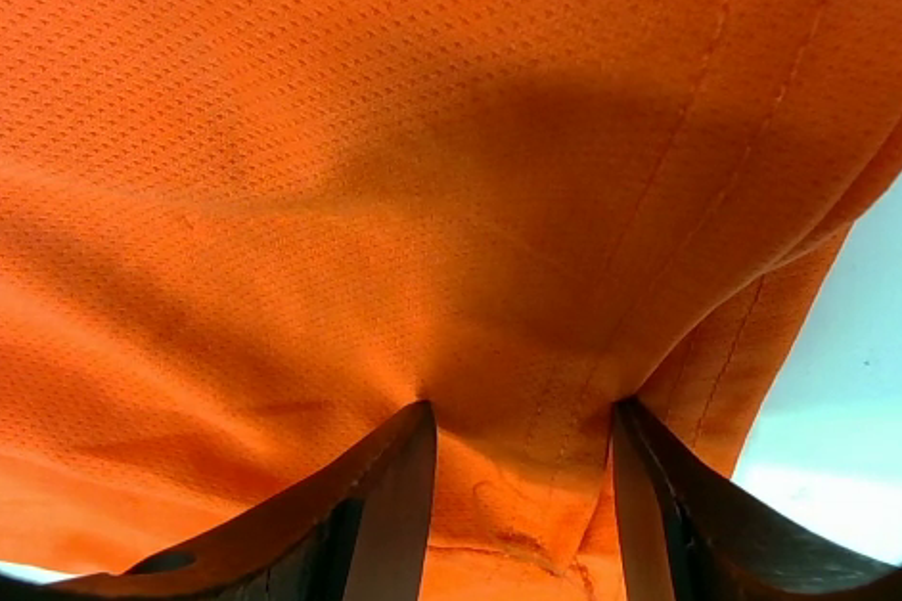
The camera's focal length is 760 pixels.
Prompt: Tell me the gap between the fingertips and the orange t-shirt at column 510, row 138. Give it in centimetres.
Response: About 6.8 cm.

